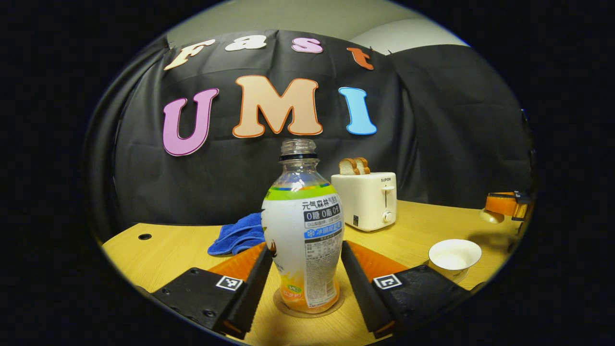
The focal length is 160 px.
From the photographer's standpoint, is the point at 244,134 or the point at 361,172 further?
the point at 244,134

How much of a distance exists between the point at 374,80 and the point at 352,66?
6.58 inches

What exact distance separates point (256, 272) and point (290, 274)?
0.035 meters

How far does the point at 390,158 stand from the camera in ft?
2.266

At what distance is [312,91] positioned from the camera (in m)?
0.624

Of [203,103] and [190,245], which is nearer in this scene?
[190,245]

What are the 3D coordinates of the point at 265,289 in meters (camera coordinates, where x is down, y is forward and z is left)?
(0.189, 0.159, 0.065)

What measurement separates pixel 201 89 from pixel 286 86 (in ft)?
1.318

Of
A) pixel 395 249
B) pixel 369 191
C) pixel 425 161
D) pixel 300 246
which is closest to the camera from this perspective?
pixel 300 246

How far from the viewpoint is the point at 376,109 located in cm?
69.1

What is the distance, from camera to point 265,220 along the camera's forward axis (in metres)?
0.106

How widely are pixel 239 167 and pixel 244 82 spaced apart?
43.0cm

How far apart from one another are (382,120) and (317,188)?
2.509 ft

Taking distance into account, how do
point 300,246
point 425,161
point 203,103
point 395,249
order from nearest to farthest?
1. point 300,246
2. point 395,249
3. point 203,103
4. point 425,161

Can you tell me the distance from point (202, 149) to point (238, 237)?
421 millimetres

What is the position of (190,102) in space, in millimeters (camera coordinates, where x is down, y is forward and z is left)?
(-359, 443, 516)

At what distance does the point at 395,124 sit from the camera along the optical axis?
68.5cm

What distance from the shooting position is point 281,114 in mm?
580

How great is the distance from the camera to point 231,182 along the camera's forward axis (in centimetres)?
52.7

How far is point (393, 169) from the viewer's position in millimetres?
699

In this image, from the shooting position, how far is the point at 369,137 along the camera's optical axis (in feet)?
2.236

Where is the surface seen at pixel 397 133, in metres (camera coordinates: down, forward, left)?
(-0.251, 0.694, -0.462)

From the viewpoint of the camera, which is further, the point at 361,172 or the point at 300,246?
the point at 361,172
